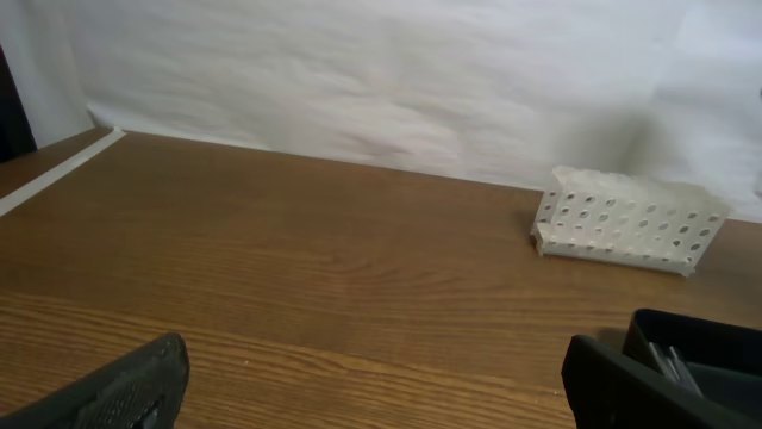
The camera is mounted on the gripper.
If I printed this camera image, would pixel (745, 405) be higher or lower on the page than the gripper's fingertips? lower
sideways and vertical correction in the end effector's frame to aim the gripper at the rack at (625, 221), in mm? right by 264 millimeters, then down by 124 millimeters
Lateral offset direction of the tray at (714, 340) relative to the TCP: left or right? right
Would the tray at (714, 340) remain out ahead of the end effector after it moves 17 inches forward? nope
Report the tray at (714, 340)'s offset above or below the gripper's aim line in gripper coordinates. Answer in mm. down by 162 millimeters
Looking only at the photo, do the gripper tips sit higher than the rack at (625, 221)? nope
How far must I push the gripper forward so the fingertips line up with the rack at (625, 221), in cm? approximately 33.0 centimeters
